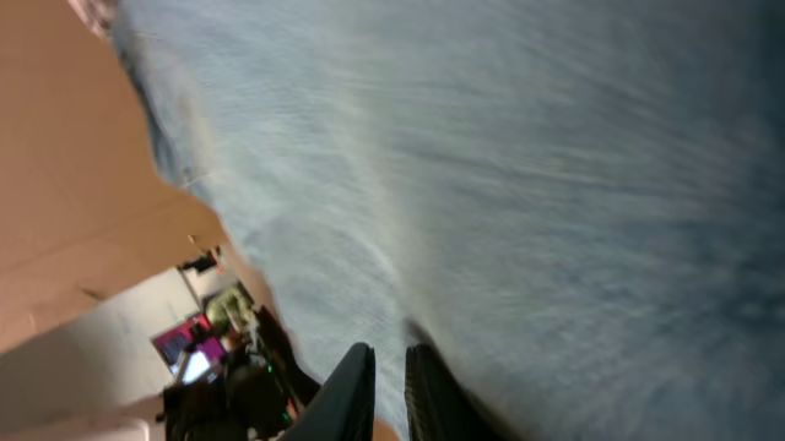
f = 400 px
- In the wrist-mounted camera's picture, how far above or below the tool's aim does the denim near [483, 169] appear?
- Measured in the wrist cam image, the denim near [483, 169]'s vertical distance from the end effector's aim line is 0.049 meters up.
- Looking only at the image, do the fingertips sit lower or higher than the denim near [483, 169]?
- In the image, the fingertips appear lower than the denim near [483, 169].
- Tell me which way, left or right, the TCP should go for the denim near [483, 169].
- For alignment with the denim near [483, 169], the direction of travel is right.
